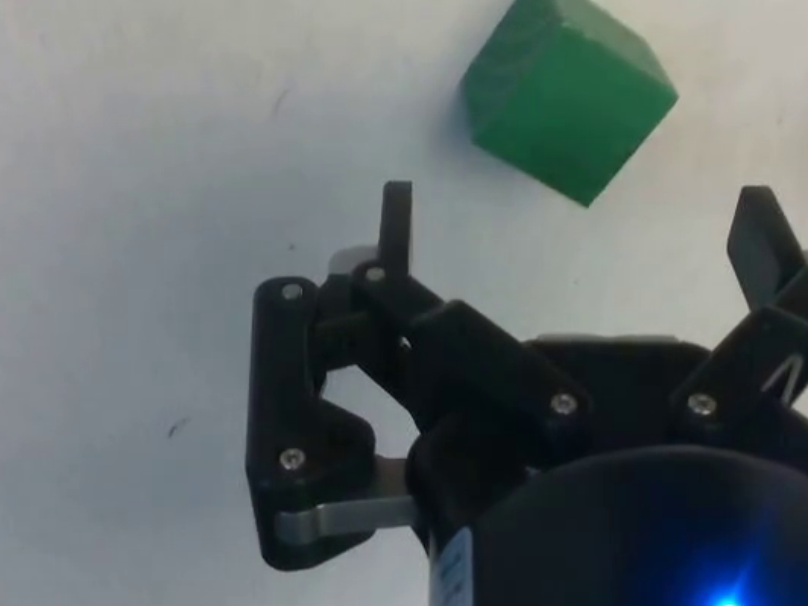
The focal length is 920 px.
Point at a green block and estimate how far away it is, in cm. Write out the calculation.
Pixel: (567, 88)
Endpoints: (514, 165), (615, 20)
Apparent size = sqrt((615 - 514)^2 + (165 - 20)^2) = 177 px
Real size: about 6.1 cm
Distance from the camera = focal length * real size / apparent size = 920 * 6.1 / 177 = 31.7 cm
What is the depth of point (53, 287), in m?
0.39
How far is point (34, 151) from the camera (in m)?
0.35
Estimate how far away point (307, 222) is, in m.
0.38
